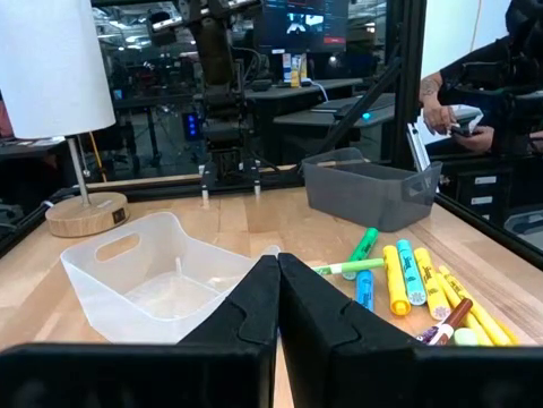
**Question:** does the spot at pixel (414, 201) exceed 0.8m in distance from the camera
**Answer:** no

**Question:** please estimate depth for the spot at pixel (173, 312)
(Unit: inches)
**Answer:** Depth: 15.3in.

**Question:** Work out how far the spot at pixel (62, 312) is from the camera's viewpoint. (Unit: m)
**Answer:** About 0.396m from the camera.

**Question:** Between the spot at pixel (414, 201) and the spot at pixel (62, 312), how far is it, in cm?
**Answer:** The distance is about 49.5cm.

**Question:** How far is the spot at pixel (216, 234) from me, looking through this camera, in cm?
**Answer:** Its depth is about 58.2cm.

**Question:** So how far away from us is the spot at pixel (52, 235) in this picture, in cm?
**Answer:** 59.8cm, roughly.

